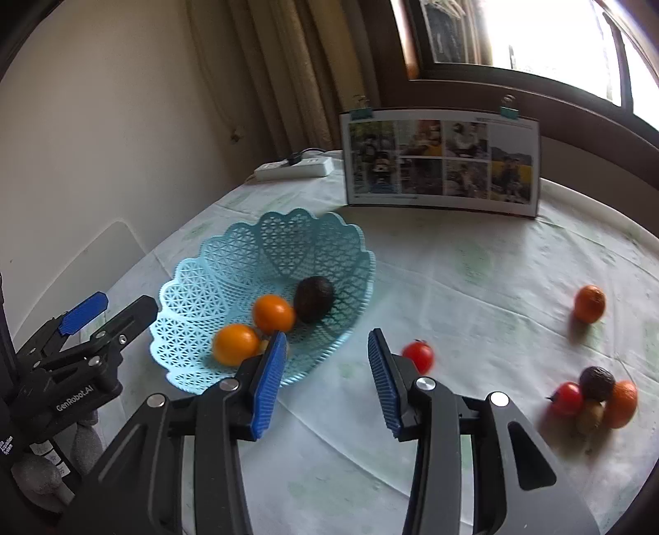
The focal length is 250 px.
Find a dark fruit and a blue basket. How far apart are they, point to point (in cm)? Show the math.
Dark fruit: at (314, 298), depth ≈ 21.2 cm
Blue basket: at (231, 264), depth ≈ 28.5 cm
Gap in the image plane ≈ 10.8 cm
Depth gap = 28.5 − 21.2 = 7.3 cm
Distance = √(gap in the image plane² + depth gap²) = √(10.8² + 7.3²) = 13.0 cm
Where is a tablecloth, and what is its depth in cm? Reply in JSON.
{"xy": [474, 288], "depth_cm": 21.5}
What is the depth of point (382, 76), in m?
0.604
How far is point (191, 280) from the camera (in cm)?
25.7
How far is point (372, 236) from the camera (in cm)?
30.7
